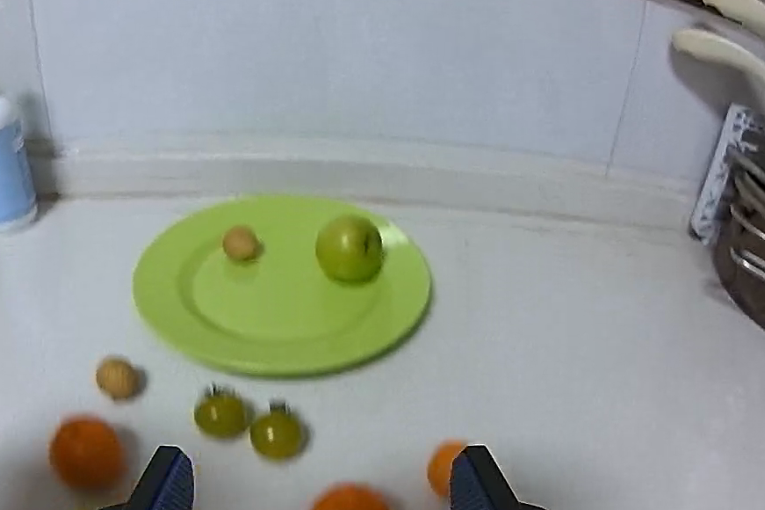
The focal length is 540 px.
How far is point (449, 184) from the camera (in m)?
0.51
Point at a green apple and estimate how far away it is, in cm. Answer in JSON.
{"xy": [350, 249], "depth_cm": 38.9}
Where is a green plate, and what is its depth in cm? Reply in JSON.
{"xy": [183, 312], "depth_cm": 37.0}
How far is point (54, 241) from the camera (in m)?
0.46
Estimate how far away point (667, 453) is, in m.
0.29
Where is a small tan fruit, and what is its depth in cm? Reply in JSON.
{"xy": [241, 242], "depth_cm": 42.2}
